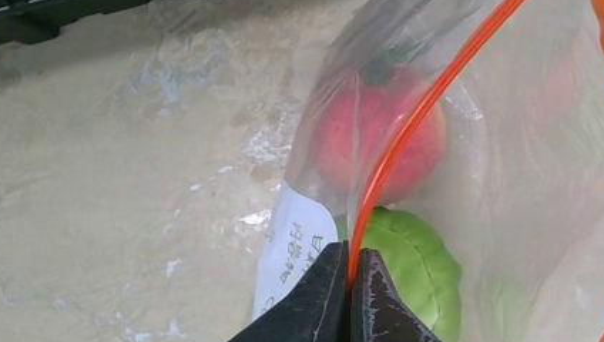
> Find the real distance, not the image one, between the surface at x=198, y=274 and the surface at x=247, y=109. A rough figure will do. Reply in plain English.
It's about 11 cm.
> I'd like the distance from the camera to the surface at x=198, y=274. A rough figure will do. Reply in plain English.
40 cm from the camera.
> Find the depth of the surface at x=184, y=267. A rough figure will do. Reply in plain English.
40 cm or so.
> Which of these is closer to the viewer: the surface at x=262, y=331 or the surface at x=247, y=109? Reply in plain English.
The closer one is the surface at x=262, y=331.
> Check whether the distance from the camera to the surface at x=190, y=118 is below 90 cm. Return a boolean.
True
